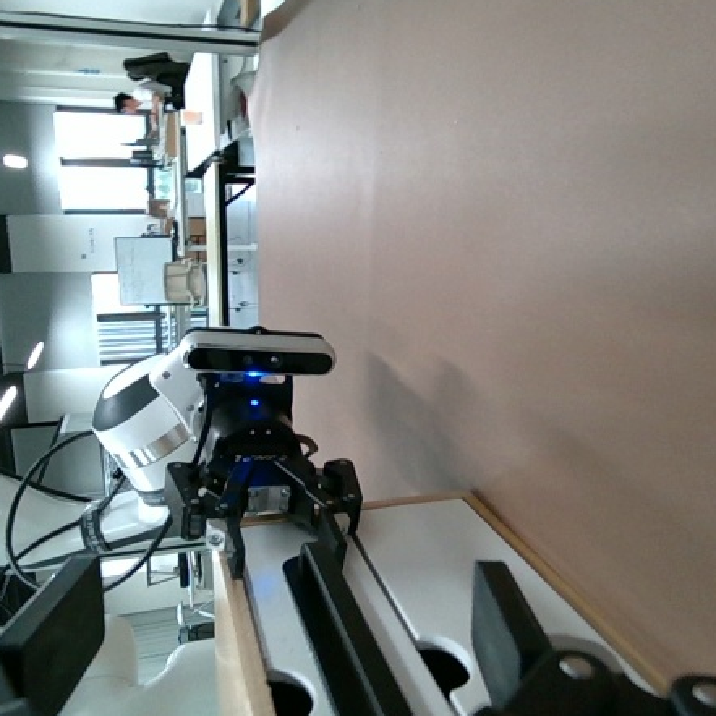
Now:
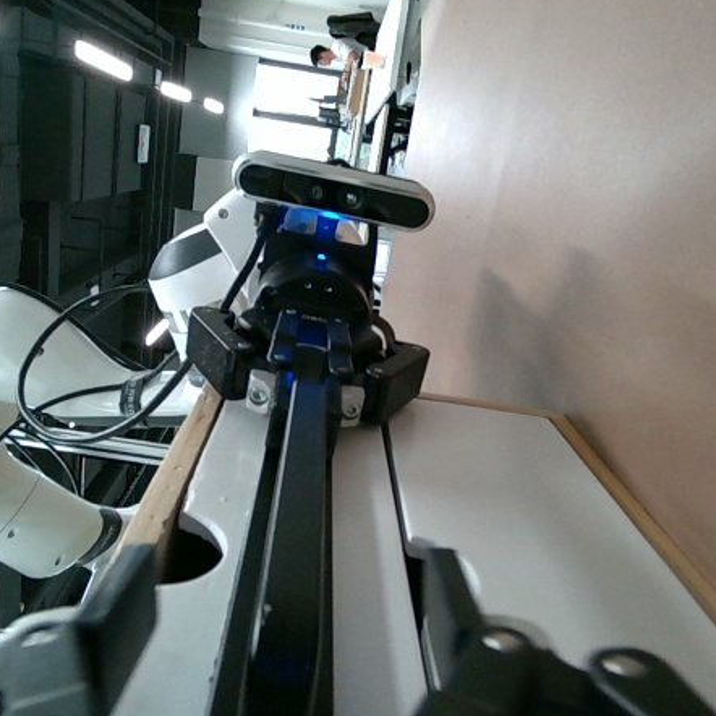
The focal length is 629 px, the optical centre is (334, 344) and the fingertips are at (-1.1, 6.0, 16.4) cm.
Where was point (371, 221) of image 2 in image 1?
[289, 373]
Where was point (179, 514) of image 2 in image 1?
[267, 671]
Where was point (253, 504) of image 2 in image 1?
[311, 645]
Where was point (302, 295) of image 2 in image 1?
[248, 440]
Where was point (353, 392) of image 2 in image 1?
[341, 518]
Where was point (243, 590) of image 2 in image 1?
out of view
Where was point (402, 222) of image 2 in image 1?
[313, 371]
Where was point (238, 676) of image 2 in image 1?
out of view
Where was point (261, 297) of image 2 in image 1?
[217, 447]
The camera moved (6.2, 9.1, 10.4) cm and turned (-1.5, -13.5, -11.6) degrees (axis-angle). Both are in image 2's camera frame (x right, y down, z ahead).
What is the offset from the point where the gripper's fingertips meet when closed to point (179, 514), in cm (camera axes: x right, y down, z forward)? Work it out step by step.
Match in image 1: (267, 671)
Lens distortion: small
Without the rotation = (267, 671) rotated by (1.5, 13.5, 11.6) degrees = (353, 643)
Shift in x = 353 - 179 = 174 px
Pixels from centre = 353 - 334 = 19 px
Depth = (focal length * move right - pixels from centre * move ahead) / shift = (629 * 6.2 - 19 * 10.4) / 174 = (3899.8 - 197.6) / 174 = 3702.2 / 174 = 21.3 cm
Right of the camera = (x - centre x) * depth / focal length = (179 - 334) * 21.3 / 629 = -5.2 cm
Down from the camera = (y - centre y) * depth / focal length = (514 - 344) * 21.3 / 629 = 5.8 cm
Offset = (right, down, depth) - fingertips = (-5.2, 5.8, 21.3) - (-1.1, 6.0, 16.4) = (-4.1, -0.2, 4.9) cm
Between the fingers? no
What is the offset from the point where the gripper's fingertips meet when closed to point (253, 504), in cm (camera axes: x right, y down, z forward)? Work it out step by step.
Match in image 1: (311, 645)
Lens distortion: small
Without the rotation = (311, 645) rotated by (1.5, 13.5, 11.6) degrees = (400, 632)
Shift in x = 400 - 253 = 147 px
Pixels from centre = 400 - 334 = 66 px
Depth = (focal length * move right - pixels from centre * move ahead) / shift = (629 * 6.2 - 66 * 10.4) / 147 = (3899.8 - 686.4) / 147 = 3213.4 / 147 = 21.9 cm
Right of the camera = (x - centre x) * depth / focal length = (253 - 334) * 21.9 / 629 = -2.8 cm
Down from the camera = (y - centre y) * depth / focal length = (504 - 344) * 21.9 / 629 = 5.6 cm
Offset = (right, down, depth) - fingertips = (-2.8, 5.6, 21.9) - (-1.1, 6.0, 16.4) = (-1.7, -0.4, 5.5) cm
Between the fingers? no
